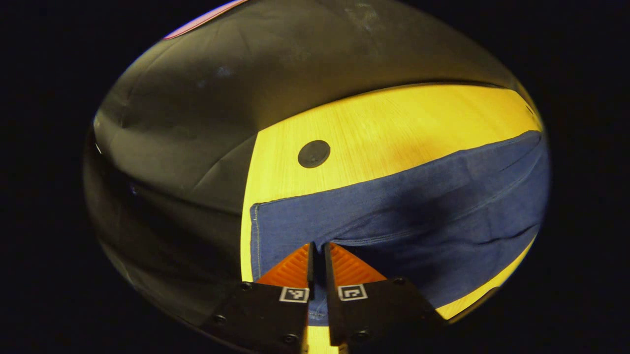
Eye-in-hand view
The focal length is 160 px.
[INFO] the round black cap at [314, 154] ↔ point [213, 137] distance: 33.0 cm
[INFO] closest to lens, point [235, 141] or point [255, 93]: point [255, 93]
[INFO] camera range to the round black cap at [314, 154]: 25.5 cm
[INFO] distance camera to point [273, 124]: 36.3 cm
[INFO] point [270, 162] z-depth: 30.1 cm
